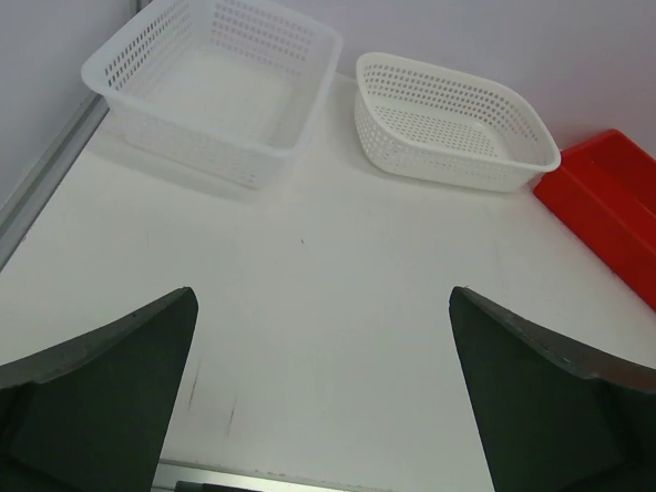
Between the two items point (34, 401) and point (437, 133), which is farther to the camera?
point (437, 133)

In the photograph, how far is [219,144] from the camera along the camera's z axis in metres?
0.493

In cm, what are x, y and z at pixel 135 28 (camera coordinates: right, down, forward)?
(-26.1, -29.4, 57.7)

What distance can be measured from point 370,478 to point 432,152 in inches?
17.17

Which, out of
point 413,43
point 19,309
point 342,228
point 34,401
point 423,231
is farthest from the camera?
point 413,43

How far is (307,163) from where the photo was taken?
0.658 metres

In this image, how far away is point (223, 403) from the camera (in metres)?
0.413

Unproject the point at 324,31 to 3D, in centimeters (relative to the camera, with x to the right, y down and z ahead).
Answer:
(-0.9, -34.9, 70.7)

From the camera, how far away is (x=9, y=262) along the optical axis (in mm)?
435

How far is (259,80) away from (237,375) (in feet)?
1.680

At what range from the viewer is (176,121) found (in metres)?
0.475

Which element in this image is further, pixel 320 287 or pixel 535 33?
pixel 535 33

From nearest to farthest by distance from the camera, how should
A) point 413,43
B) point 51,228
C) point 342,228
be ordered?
point 51,228
point 342,228
point 413,43

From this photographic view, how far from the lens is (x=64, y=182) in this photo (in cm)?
51.2

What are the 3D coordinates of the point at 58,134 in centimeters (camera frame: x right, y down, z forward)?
(-37.9, -15.5, 59.4)

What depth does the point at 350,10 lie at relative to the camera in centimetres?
75.2

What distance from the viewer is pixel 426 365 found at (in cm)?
51.0

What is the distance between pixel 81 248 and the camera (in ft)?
1.530

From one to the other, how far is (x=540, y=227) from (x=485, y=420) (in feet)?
2.316

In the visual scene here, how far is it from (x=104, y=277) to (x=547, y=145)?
720 mm

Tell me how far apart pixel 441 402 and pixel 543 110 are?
0.672 metres

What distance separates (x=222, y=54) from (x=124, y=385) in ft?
2.484
